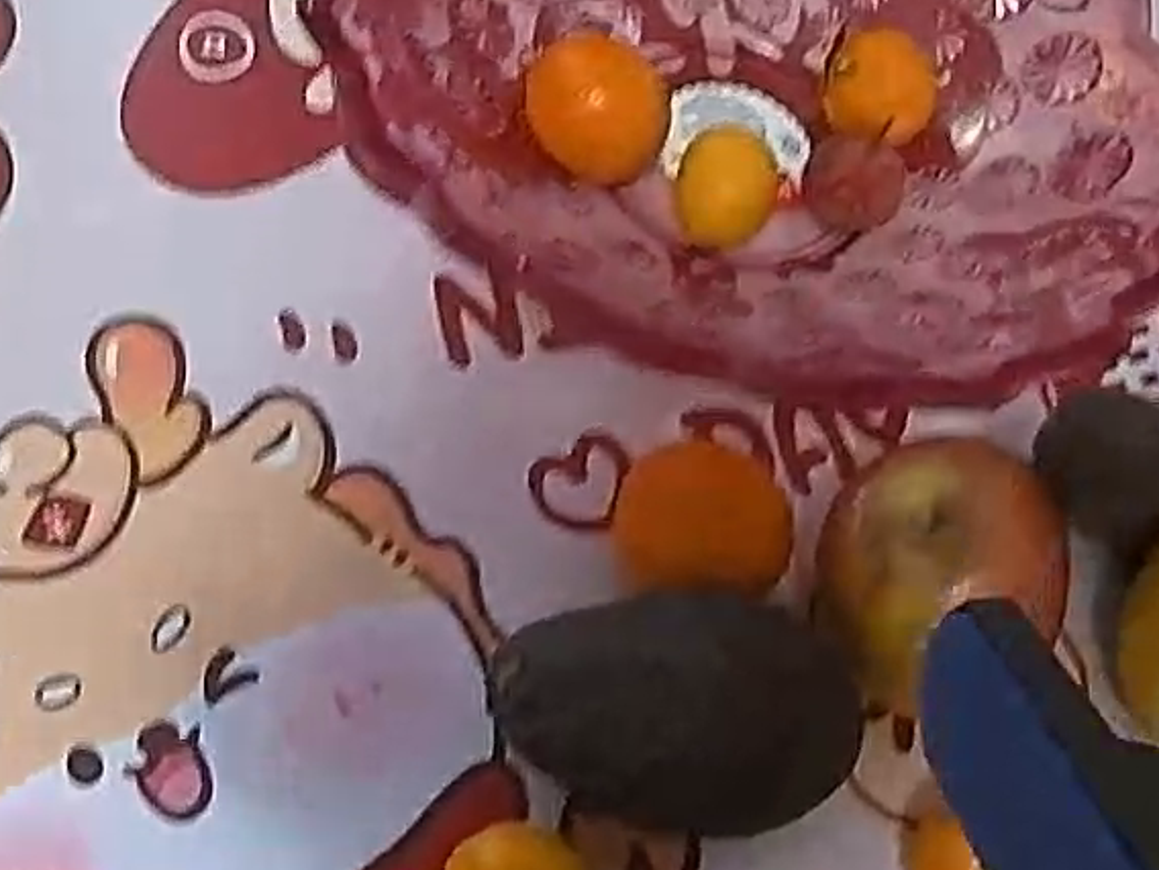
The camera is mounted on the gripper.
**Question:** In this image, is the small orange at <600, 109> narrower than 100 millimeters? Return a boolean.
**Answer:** true

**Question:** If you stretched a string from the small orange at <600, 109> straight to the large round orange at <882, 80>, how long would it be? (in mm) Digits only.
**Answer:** 96

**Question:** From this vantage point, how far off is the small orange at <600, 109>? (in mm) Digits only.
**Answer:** 361

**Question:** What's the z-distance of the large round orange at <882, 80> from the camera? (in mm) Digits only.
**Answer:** 379

